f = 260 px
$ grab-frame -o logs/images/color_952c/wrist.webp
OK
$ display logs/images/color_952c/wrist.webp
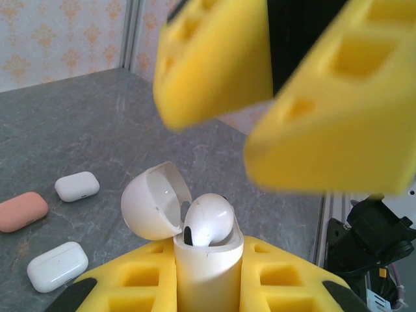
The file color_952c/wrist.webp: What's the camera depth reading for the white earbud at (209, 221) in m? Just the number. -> 0.075
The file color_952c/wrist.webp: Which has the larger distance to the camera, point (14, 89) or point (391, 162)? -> point (14, 89)
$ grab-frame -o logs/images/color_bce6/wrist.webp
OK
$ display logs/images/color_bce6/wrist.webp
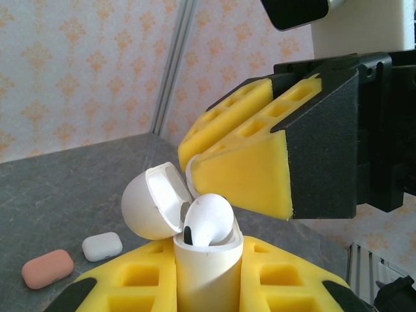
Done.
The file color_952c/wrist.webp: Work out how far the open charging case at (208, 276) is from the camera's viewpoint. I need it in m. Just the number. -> 0.069
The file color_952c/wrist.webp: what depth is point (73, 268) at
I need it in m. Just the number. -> 0.301
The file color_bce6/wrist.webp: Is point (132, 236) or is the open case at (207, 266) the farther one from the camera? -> point (132, 236)
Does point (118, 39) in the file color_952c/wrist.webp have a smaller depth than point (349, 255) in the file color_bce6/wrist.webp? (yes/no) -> no
